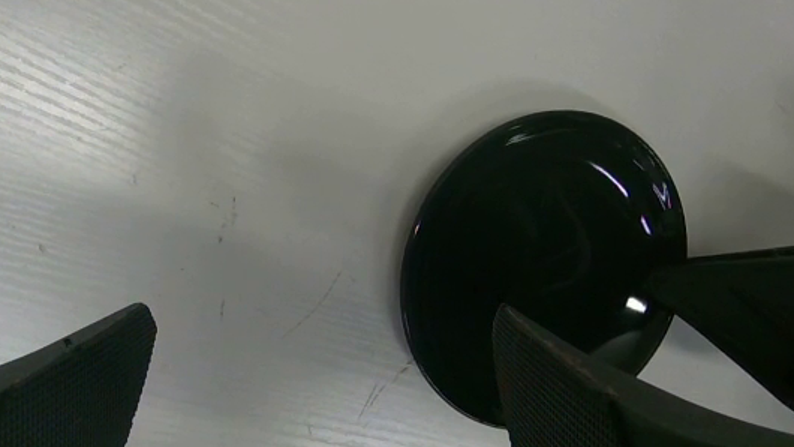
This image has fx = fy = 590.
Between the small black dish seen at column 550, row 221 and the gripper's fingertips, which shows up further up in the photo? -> The small black dish seen at column 550, row 221
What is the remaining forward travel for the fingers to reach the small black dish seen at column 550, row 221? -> 10.0 cm
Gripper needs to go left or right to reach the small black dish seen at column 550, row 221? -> Right
